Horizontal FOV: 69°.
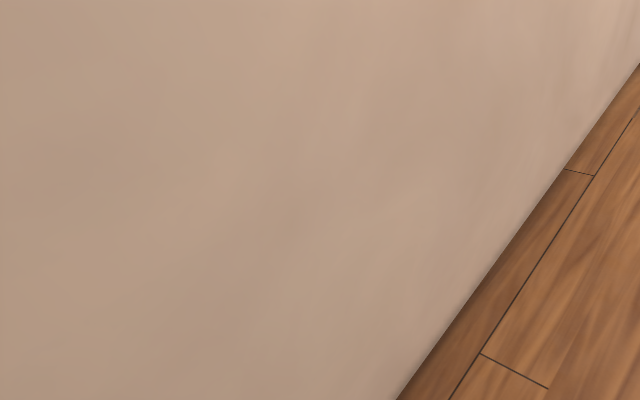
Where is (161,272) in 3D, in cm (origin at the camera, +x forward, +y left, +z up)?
(40.4, 13.8, -6.3)

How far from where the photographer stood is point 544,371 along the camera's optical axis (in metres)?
0.855

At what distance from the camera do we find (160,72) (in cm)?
35.1

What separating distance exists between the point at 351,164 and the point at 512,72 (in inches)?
17.77

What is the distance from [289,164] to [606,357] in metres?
0.740

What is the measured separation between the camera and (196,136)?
1.282 ft

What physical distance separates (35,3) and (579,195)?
4.032 feet

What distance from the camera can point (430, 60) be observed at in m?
0.623

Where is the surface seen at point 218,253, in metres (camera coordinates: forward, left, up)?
(0.446, 0.097, -0.051)

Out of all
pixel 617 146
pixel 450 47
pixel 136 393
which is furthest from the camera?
pixel 617 146

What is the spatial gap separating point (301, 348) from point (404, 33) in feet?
1.353

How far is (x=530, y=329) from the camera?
92.5 centimetres

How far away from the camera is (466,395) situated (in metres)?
0.852

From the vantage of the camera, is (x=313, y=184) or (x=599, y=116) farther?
(x=599, y=116)

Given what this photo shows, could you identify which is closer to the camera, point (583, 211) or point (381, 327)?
point (381, 327)

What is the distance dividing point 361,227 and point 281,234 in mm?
148

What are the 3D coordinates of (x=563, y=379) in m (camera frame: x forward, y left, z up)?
(0.836, -0.437, -0.322)

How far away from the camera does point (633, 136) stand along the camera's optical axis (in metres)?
1.313

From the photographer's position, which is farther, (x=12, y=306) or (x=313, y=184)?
(x=313, y=184)

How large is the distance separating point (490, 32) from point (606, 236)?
0.617 meters

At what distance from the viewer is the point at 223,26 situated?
1.245 feet

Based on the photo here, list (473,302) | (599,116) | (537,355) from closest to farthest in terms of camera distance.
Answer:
(537,355) < (473,302) < (599,116)

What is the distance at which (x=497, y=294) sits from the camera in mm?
1006
